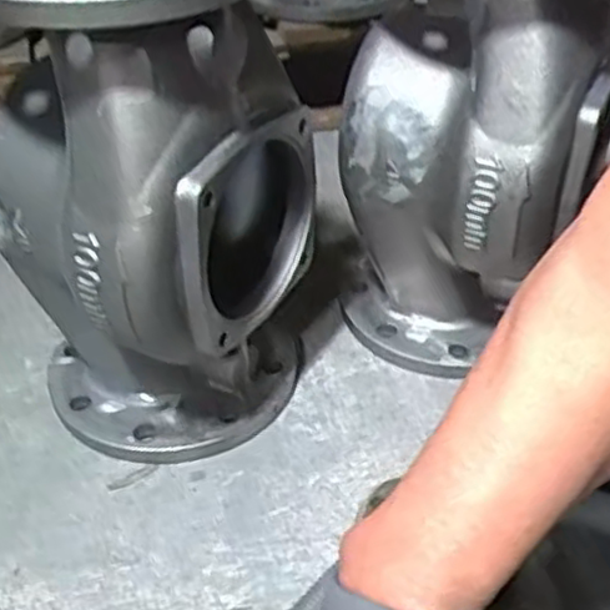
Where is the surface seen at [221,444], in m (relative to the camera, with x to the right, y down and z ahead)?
(-0.068, 0.114, 0.690)

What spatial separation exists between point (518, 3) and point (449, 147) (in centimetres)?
11.2

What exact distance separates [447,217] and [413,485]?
1.249ft

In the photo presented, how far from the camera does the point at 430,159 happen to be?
665 mm

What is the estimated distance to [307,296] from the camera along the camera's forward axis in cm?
81.5

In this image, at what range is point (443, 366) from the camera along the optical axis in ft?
2.49

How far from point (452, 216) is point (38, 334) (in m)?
0.40

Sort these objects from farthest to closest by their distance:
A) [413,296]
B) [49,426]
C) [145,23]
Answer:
[413,296], [49,426], [145,23]

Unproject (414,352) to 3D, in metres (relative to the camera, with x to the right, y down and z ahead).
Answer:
(0.099, 0.043, 0.770)

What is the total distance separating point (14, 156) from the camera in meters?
0.59

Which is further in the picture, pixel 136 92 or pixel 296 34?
pixel 296 34

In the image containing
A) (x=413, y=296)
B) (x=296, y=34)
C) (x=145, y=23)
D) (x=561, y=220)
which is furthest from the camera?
(x=296, y=34)

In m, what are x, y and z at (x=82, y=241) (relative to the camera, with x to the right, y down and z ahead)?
(-0.138, -0.039, 0.541)

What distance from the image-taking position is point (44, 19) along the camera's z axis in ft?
1.53

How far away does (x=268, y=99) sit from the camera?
1.922 feet

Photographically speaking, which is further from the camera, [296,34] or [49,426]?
[296,34]

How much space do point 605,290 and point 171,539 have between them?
0.41m

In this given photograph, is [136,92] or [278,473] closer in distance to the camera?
[136,92]

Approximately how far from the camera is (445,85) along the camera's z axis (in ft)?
2.14

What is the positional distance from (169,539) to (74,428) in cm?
14.0

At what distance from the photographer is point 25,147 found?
22.91 inches

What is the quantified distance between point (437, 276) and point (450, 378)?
0.09 metres

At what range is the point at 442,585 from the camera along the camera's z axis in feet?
1.10
